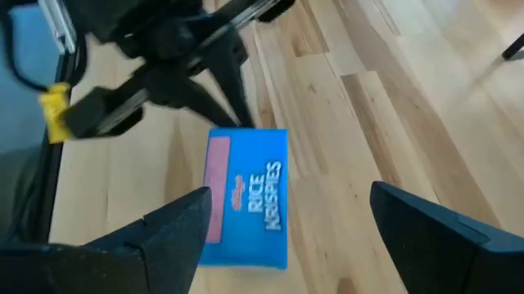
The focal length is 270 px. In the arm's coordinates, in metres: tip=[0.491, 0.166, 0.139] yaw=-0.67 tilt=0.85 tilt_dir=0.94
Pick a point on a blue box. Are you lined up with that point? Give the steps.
Blue box: pixel (246, 160)
Going straight down, the gripper lands at: (289, 210)
Gap right in the picture ≈ -0.023 m
Gap up in the picture ≈ 0.028 m
Picture right, in the arm's axes = (cos(yaw), sin(yaw)) = (cos(-0.67), sin(-0.67)) = (0.784, -0.621)
Picture up, in the arm's axes = (-sin(yaw), cos(yaw)) = (0.621, 0.784)
Move = gap right × picture right + gap up × picture up = -0.023 × (0.784, -0.621) + 0.028 × (0.621, 0.784) = (-0.001, 0.036) m
Target = tip + move = (0.491, 0.166) + (-0.001, 0.036) = (0.490, 0.202) m
Distance to move = √((-0.001)² + 0.036²) = 0.036 m
Lined up (within 0.02 m)? 0.036 ≥ 0.02, so no
